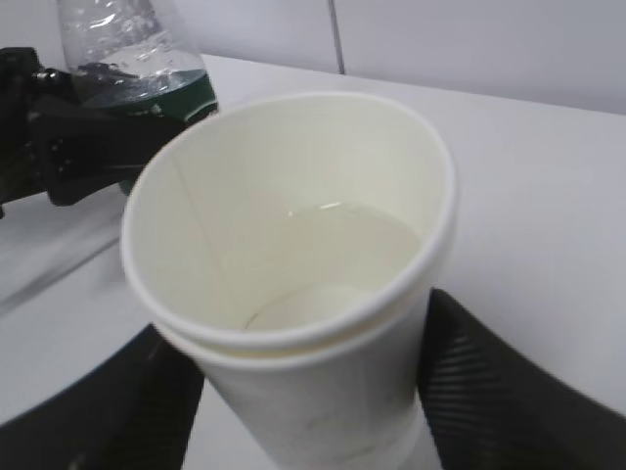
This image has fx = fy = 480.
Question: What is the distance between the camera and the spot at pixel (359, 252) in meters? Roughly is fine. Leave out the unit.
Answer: 0.15

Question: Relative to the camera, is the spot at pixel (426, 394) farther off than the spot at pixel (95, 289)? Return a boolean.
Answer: false

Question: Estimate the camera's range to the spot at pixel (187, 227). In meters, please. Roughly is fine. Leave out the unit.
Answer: 0.12

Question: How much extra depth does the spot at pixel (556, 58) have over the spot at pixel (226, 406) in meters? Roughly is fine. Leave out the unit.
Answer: 0.11

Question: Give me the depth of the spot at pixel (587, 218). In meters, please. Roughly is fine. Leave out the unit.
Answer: 0.23

